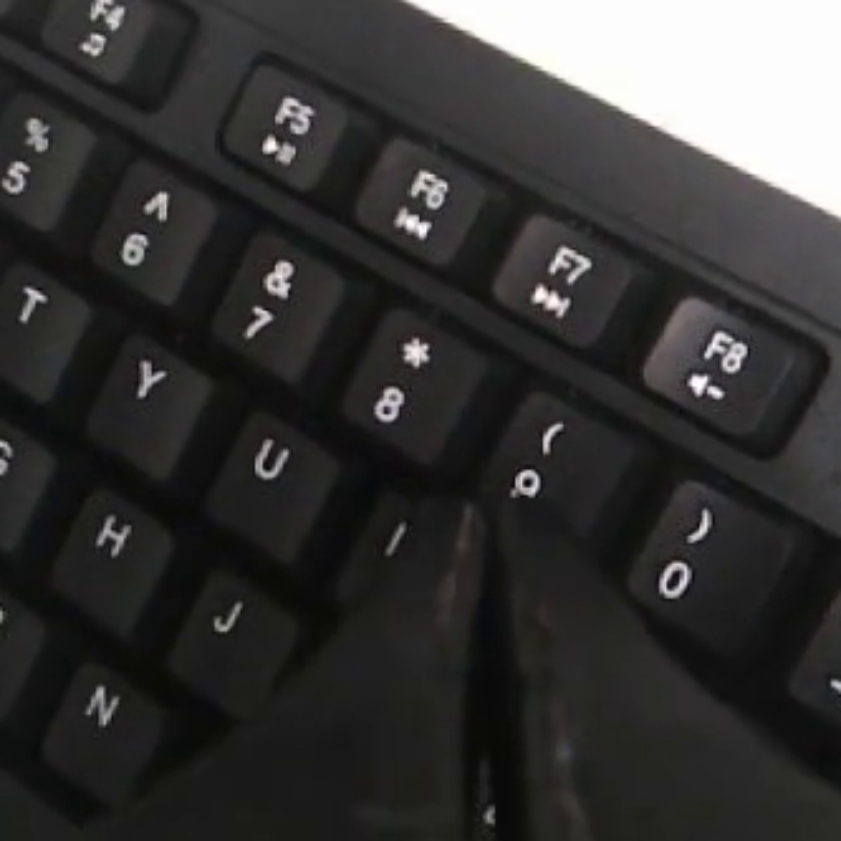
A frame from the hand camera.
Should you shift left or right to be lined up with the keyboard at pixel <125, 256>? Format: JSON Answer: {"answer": "left"}
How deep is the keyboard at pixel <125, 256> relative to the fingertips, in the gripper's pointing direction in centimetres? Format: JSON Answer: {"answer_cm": 4.7}
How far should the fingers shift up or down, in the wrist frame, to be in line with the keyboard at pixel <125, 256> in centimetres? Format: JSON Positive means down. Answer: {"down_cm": -2.5}
